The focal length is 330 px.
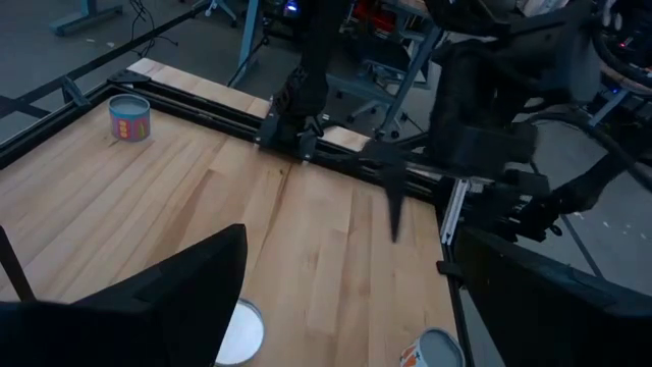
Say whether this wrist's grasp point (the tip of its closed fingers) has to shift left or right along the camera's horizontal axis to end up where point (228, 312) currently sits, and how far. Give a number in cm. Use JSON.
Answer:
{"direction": "left", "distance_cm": 3.8}

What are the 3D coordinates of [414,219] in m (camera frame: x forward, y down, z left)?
(0.695, 0.069, -0.180)

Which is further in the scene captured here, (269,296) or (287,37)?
(287,37)

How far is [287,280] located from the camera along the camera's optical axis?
0.492m

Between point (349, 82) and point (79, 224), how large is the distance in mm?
2210

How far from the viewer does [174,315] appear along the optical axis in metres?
0.064

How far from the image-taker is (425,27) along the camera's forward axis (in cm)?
224.3

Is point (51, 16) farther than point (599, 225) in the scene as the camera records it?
No

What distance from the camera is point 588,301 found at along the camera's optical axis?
0.061m

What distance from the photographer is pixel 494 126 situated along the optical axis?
0.297m

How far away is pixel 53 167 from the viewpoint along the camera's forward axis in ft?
1.649

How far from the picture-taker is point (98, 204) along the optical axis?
48.2 centimetres

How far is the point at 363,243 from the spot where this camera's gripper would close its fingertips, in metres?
0.498

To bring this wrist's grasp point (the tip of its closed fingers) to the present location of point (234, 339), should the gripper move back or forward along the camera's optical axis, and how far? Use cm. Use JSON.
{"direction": "forward", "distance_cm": 20.8}

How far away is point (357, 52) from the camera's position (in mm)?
2481

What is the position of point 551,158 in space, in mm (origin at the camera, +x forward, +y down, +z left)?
(3506, -303, -2394)

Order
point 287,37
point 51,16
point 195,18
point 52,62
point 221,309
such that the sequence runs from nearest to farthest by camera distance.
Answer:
point 221,309 → point 52,62 → point 51,16 → point 195,18 → point 287,37

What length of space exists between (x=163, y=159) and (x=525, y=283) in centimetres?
61.9

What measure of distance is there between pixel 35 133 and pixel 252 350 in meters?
0.508

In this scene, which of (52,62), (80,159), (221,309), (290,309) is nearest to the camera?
(221,309)

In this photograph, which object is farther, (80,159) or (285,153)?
(285,153)

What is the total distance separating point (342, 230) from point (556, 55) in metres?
0.422

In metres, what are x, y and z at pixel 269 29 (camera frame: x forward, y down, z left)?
(3.417, -1.640, 0.613)

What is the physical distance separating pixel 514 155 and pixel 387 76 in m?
2.440

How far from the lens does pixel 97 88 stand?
0.647 m

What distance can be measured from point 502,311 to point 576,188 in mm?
737

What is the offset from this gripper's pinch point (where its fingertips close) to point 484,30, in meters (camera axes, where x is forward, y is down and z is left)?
(0.181, -0.158, -0.129)
